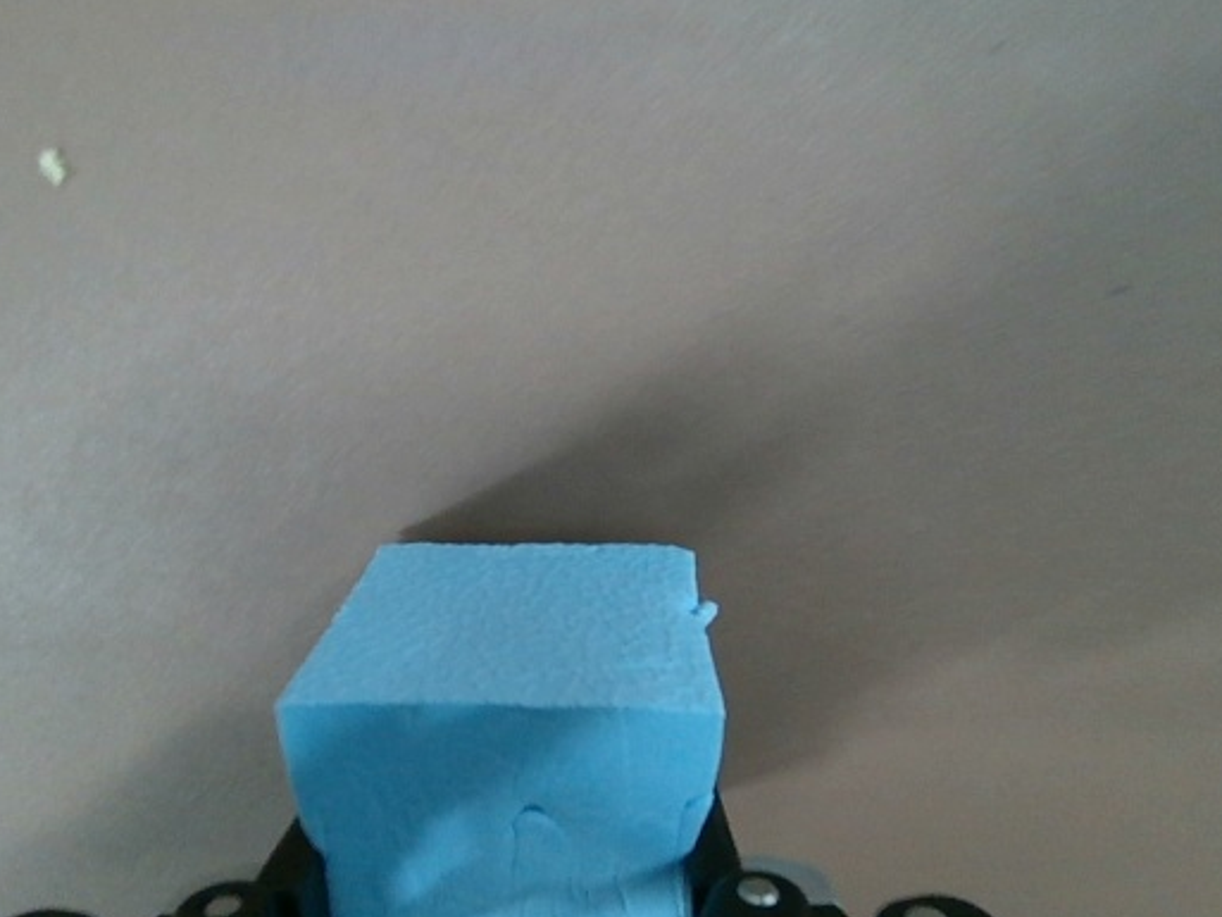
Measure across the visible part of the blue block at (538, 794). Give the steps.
Real size ~ 5.5 cm
Opposite edges: (296, 794), (711, 794)
Size in the image = 711 - 296 = 415 px
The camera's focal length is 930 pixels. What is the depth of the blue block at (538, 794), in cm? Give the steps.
Depth = focal length * real size / size in the image = 930 * 5.5 / 415 = 12.3 cm
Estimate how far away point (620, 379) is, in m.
0.169
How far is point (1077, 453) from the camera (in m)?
0.168
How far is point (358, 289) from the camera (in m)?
0.167
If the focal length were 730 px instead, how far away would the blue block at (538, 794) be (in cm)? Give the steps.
Depth = focal length * real size / size in the image = 730 * 5.5 / 415 = 9.7 cm
